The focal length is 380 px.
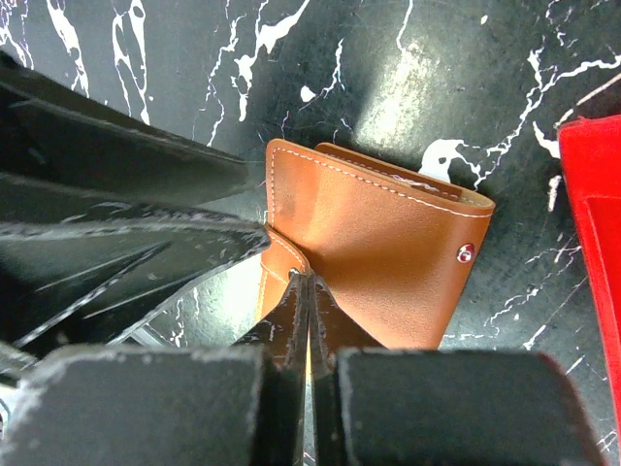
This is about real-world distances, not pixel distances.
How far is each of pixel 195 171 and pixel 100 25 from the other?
0.364 feet

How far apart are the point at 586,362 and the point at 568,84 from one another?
0.295ft

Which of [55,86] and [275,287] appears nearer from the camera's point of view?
[55,86]

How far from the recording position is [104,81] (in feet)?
0.668

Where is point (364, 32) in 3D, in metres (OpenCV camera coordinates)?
(0.017, -0.068, 0.126)

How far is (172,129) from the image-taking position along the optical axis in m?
0.189

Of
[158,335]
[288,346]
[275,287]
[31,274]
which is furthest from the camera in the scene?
[158,335]

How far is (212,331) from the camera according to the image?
0.235m

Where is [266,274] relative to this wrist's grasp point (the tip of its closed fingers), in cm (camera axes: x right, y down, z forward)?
(-2.0, -0.2, 2.6)

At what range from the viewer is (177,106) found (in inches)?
7.17

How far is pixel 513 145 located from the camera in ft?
0.377

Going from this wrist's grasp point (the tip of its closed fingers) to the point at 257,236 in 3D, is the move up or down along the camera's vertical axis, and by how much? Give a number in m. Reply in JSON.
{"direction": "up", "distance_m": 0.020}

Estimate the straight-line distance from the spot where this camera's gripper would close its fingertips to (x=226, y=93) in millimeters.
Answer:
90

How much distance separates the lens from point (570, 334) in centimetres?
12.6

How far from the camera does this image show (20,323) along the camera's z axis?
105mm

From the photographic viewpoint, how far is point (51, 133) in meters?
0.118

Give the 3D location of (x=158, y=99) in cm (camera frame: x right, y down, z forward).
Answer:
(-7.7, -6.8, 18.7)

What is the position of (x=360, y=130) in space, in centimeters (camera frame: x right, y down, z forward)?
(1.7, -3.9, 13.9)

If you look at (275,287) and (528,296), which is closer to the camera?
(528,296)

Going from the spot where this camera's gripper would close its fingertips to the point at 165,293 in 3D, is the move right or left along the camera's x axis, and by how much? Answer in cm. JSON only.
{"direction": "left", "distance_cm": 4.9}

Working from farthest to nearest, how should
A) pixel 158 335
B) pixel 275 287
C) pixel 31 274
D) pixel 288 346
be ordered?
pixel 158 335
pixel 275 287
pixel 31 274
pixel 288 346

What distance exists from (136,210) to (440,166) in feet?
0.316

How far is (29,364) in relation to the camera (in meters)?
0.107

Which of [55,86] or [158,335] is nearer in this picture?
[55,86]

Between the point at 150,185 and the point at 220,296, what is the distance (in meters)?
0.091

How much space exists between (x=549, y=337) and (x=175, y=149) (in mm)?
147

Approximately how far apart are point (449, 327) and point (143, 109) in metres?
0.181
